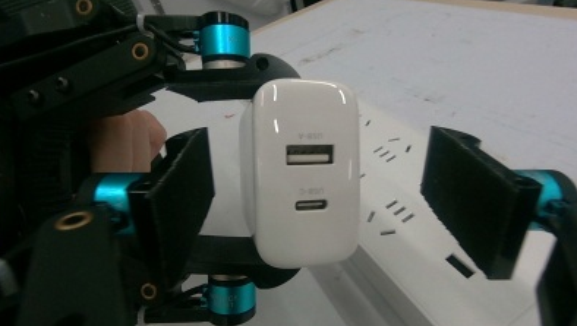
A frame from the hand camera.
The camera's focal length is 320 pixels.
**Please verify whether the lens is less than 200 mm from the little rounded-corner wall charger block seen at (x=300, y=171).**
Yes.

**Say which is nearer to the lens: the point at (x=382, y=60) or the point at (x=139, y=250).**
point at (x=139, y=250)

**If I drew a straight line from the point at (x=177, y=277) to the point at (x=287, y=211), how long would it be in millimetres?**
44

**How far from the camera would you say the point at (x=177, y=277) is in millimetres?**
91

